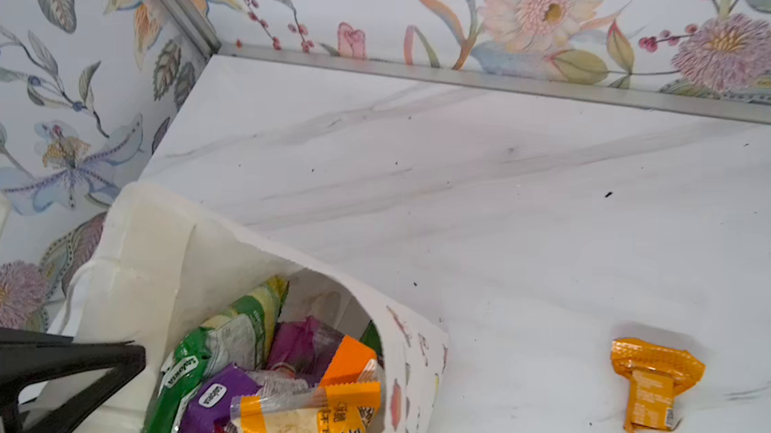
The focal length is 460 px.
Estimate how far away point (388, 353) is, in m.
0.194
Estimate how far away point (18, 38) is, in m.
0.553
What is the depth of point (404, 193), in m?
0.542
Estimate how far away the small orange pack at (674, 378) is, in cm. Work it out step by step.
True span ≈ 5.8 cm
Edge pixels: (630, 387), (702, 374)
Apparent span = √((702 - 630)² + (387 - 374)²) = 73 px
Distance = focal length · true span / apparent span = 460 · 5.8 / 73 = 36.5 cm
